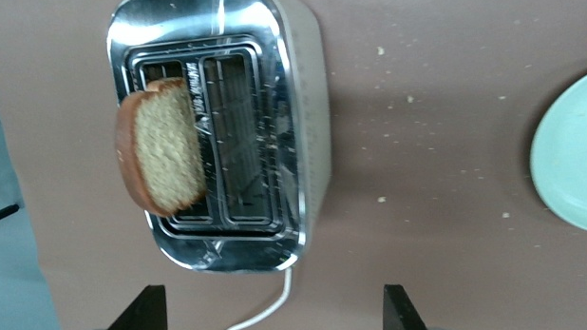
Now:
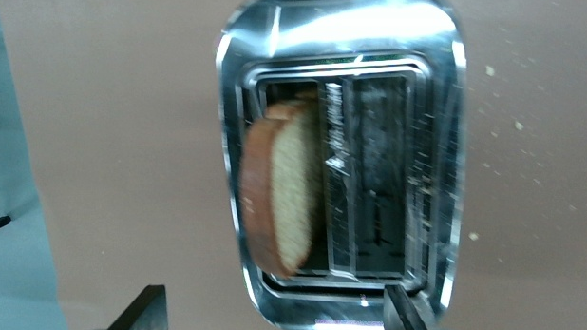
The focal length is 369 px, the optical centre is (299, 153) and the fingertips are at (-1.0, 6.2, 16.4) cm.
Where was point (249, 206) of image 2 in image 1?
[120, 156]
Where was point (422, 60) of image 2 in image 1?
[253, 41]
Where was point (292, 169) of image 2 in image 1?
[165, 131]
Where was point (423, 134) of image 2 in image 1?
[261, 100]
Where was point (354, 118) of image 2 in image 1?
[210, 89]
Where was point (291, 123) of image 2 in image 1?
[161, 94]
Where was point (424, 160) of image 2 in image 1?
[267, 121]
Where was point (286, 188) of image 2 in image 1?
[158, 145]
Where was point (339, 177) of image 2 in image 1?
[205, 136]
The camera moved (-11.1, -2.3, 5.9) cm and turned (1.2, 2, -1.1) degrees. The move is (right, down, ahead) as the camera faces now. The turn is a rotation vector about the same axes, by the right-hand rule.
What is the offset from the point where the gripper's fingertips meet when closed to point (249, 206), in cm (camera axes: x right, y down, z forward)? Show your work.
In image 1: (120, 156)
Lens distortion: small
Without the rotation = (120, 156) rotated by (-1.2, -2, 1.1) degrees = (104, 160)
Disparity in x = 104 - 249 = -145 px
Pixels from centre = 104 - 299 = -195 px
Depth = (focal length * move right - pixels from centre * move ahead) / disparity = (369 * (-11.1) - (-195) * 5.9) / (-145) = (-4095.9 - (-1150.5)) / (-145) = -2945.4 / (-145) = 20.3 cm
Right of the camera = (x - centre x) * depth / focal length = (249 - 299) * 20.3 / 369 = -2.8 cm
Down from the camera = (y - centre y) * depth / focal length = (206 - 153) * 20.3 / 369 = 2.9 cm
Offset = (right, down, depth) - fingertips = (-2.8, 2.9, 20.3) - (-1.0, 6.2, 16.4) = (-1.8, -3.3, 3.9) cm
Between the fingers? no
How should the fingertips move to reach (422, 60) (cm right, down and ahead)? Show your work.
In image 1: (253, 41)
Lens distortion: small
Without the rotation = (253, 41) rotated by (-1.2, -2, 1.1) degrees = (242, 48)
Disparity in x = 242 - 422 = -180 px
Pixels from centre = 242 - 299 = -57 px
Depth = (focal length * move right - pixels from centre * move ahead) / disparity = (369 * (-11.1) - (-57) * 5.9) / (-180) = (-4095.9 - (-336.3)) / (-180) = -3759.6 / (-180) = 20.9 cm
Right of the camera = (x - centre x) * depth / focal length = (422 - 299) * 20.9 / 369 = 7.0 cm
Down from the camera = (y - centre y) * depth / focal length = (60 - 153) * 20.9 / 369 = -5.3 cm
Offset = (right, down, depth) - fingertips = (7.0, -5.3, 20.9) - (-1.0, 6.2, 16.4) = (8.0, -11.5, 4.5) cm
Between the fingers? no
